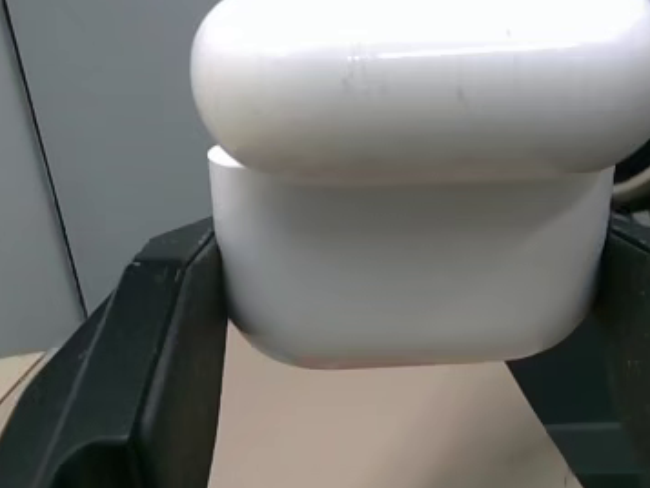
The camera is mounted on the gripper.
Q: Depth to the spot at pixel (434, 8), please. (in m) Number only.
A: 0.069
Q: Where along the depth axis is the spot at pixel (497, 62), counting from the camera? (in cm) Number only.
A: 6.7
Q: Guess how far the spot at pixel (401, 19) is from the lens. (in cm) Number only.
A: 6.9
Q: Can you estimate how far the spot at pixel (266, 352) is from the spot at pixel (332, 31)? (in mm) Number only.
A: 44
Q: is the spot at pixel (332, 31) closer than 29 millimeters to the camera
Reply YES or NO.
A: NO
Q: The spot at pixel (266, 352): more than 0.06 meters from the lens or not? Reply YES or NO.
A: YES
